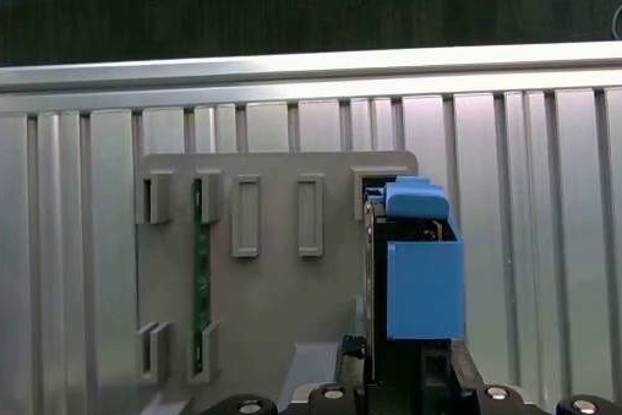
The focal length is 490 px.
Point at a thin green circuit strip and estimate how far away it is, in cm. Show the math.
Pixel: (200, 320)
Opposite edges: (200, 180), (200, 372)
Size in pixels = 372 - 180 = 192 px
True size ≈ 13.3 cm
Distance from the camera = focal length × true size / size in pixels = 490 × 13.3 / 192 = 33.9 cm
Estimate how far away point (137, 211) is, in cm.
33.4
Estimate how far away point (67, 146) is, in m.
0.363
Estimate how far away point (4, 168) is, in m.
0.361
